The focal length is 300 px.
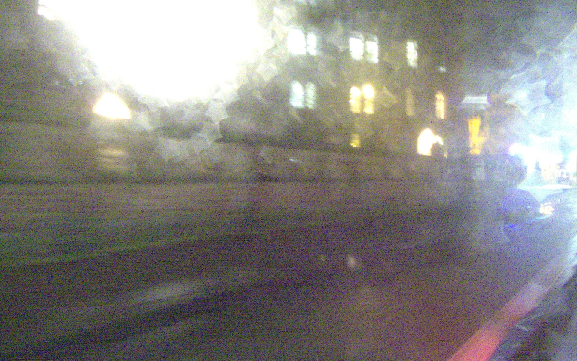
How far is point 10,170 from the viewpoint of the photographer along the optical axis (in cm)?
437

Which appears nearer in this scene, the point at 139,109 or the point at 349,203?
the point at 349,203

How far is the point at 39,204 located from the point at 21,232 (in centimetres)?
44

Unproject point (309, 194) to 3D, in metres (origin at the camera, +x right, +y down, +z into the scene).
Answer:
(0.68, 0.46, 8.23)

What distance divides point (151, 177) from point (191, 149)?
0.95 m

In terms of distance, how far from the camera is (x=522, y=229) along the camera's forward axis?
883 cm

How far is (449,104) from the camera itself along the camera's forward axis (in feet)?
83.8

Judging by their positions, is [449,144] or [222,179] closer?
[222,179]

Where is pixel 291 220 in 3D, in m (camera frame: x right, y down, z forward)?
(0.17, 1.07, 7.74)

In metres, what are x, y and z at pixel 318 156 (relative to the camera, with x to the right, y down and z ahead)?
(0.97, -0.56, 8.51)

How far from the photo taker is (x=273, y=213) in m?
7.43

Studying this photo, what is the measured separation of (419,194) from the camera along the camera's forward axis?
1244cm

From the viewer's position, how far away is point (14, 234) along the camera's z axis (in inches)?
171

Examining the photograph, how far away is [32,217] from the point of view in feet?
14.6

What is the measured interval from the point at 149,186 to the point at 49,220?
1.53 metres

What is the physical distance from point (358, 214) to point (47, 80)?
8293 mm

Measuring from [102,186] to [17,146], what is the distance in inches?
48.3

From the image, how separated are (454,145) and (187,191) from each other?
25.8 meters

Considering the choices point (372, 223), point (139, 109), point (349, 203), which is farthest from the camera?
point (139, 109)

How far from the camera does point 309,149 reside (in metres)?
8.24

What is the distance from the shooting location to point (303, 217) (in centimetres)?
801

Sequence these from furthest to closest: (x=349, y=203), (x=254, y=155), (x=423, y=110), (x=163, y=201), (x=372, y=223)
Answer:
(x=423, y=110), (x=349, y=203), (x=372, y=223), (x=254, y=155), (x=163, y=201)

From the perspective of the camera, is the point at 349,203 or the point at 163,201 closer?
the point at 163,201
